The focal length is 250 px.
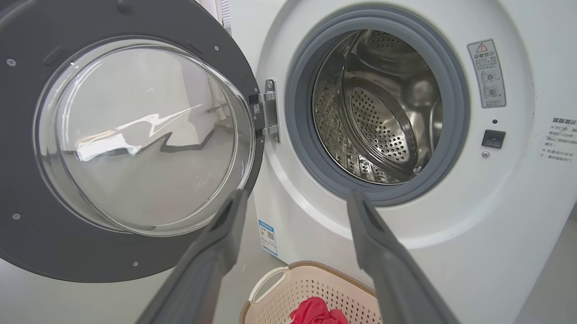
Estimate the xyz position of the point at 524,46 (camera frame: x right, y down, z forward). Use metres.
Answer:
(0.252, -0.124, 0.264)

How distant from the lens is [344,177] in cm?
55.8

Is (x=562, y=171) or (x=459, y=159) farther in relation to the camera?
(x=459, y=159)

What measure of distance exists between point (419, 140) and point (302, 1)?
0.509 m

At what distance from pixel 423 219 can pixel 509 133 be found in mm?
180

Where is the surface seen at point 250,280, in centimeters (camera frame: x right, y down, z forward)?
(-11.1, 34.9, 71.7)

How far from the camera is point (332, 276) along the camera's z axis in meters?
0.547

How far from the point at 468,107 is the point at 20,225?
1.926ft

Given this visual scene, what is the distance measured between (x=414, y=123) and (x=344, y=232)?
0.406m

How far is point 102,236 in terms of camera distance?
1.151 feet

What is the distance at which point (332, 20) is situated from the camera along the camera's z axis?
420 millimetres

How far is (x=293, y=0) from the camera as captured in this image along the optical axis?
0.447m

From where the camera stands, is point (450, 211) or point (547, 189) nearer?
point (547, 189)

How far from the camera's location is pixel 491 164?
0.329m

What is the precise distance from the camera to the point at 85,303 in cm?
65.7

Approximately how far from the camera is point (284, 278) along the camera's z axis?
1.824 ft

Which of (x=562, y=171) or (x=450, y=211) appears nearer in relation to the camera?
(x=562, y=171)
